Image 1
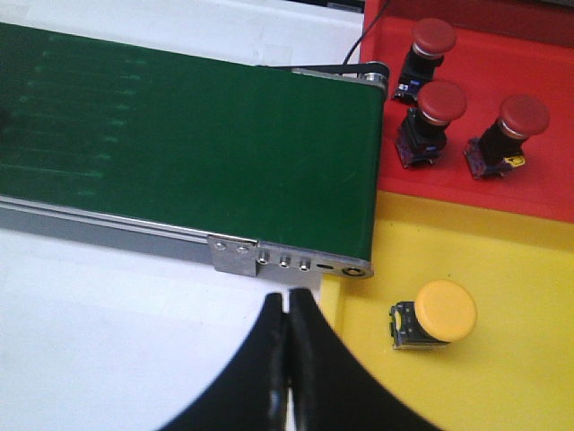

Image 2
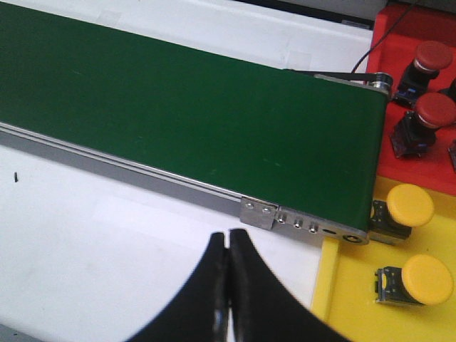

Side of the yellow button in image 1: right.
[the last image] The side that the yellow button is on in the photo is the right.
